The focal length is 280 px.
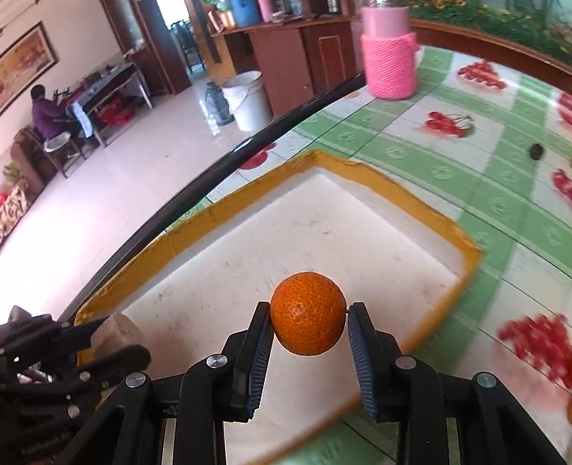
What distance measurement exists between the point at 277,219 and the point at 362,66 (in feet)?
4.39

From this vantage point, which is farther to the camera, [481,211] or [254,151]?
[254,151]

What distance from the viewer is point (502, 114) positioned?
0.29m

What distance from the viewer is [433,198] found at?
0.23m

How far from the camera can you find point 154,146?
2.24 meters

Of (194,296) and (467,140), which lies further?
(467,140)

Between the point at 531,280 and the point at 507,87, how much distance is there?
36.3 centimetres

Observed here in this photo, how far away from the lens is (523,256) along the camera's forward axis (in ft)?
0.55

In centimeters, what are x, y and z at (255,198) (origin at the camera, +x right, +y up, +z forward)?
(-2.9, 3.1, 25.7)

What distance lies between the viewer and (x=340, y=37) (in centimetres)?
108.9

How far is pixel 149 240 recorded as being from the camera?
0.28 meters

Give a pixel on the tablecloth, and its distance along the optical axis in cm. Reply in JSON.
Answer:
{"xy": [480, 128], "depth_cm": 27.5}

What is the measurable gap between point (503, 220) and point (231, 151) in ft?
1.04

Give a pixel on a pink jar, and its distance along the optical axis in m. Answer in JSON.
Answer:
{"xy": [389, 59], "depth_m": 0.299}

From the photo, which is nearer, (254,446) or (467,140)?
(254,446)

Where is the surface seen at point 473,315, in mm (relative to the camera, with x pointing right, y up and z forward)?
(133, -59, 156)

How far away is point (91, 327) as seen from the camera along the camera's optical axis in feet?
0.49

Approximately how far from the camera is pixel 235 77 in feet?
5.76

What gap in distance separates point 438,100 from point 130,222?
71.66 inches
